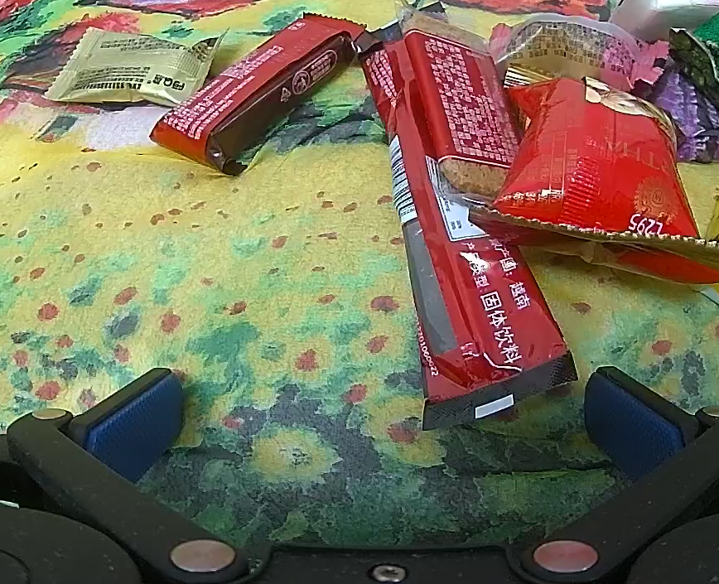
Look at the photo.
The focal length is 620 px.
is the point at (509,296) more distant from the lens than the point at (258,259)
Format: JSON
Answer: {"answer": false}
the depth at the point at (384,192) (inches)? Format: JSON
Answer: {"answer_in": 7.2}
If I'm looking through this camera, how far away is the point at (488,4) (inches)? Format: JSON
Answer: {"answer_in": 9.5}
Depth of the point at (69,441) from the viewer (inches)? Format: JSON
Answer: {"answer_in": 3.4}
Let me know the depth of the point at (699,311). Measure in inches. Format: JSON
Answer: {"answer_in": 6.2}
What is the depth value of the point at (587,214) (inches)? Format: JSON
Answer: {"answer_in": 5.3}
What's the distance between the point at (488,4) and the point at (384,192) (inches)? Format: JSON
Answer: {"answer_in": 4.8}
